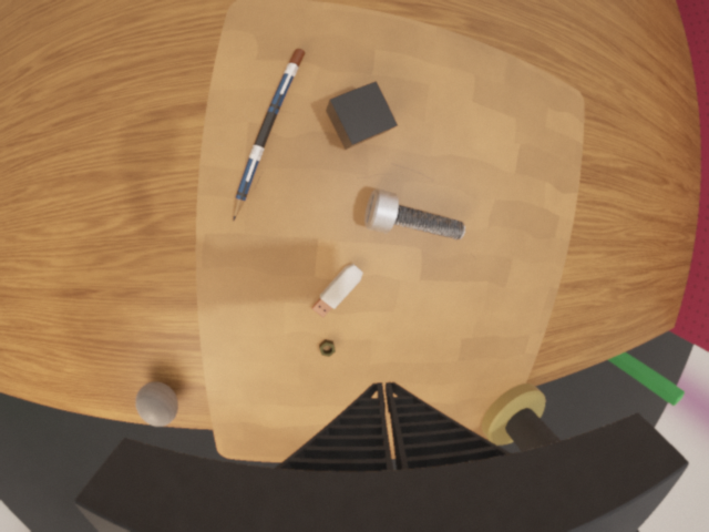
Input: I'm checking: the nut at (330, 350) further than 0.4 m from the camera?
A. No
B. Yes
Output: A
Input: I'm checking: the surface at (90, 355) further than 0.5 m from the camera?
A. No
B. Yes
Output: A
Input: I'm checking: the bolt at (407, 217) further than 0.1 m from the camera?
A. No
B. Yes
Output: B
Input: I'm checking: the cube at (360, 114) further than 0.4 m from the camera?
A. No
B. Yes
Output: A
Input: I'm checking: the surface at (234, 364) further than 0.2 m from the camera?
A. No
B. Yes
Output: B
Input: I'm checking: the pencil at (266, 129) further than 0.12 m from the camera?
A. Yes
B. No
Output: A
